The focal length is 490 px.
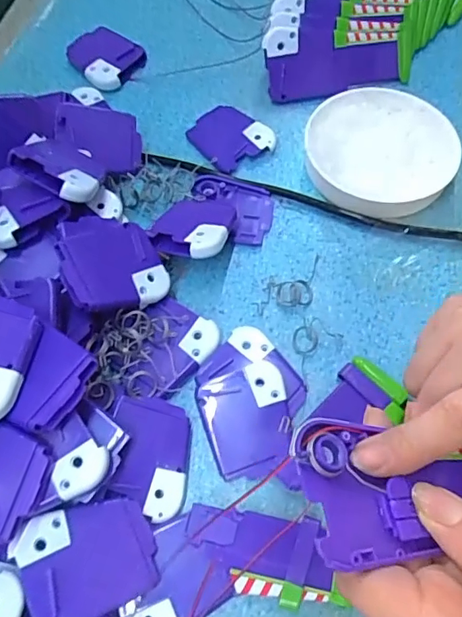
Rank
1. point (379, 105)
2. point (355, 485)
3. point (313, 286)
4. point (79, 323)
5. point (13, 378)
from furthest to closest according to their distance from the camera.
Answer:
1. point (379, 105)
2. point (313, 286)
3. point (79, 323)
4. point (13, 378)
5. point (355, 485)

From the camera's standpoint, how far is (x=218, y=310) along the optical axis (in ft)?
1.08

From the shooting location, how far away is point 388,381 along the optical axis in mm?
296

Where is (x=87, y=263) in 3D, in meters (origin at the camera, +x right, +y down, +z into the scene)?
(-0.083, -0.026, 0.287)

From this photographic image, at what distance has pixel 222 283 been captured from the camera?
33.9cm

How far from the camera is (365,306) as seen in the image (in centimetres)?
32.7

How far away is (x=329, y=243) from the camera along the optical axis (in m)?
0.34

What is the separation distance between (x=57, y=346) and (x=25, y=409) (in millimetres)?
34

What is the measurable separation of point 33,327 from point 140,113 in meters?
0.23

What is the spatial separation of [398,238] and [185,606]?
0.26 meters

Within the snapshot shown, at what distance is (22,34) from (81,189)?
9.74 inches

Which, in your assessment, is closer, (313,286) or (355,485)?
(355,485)

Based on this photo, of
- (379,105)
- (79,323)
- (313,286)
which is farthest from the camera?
(379,105)

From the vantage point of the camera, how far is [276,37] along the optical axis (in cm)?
37.6

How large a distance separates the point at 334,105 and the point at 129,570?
332mm

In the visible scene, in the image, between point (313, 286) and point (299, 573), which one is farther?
point (313, 286)

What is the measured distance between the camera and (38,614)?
0.22 metres

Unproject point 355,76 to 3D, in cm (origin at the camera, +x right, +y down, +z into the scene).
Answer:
(10.1, -18.8, 40.0)

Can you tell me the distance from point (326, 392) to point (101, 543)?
0.495 ft

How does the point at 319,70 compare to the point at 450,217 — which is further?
the point at 319,70

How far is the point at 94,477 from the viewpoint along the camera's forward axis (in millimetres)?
243

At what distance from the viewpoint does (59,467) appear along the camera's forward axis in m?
0.24

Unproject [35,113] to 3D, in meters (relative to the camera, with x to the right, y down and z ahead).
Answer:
(-0.133, -0.132, 0.336)
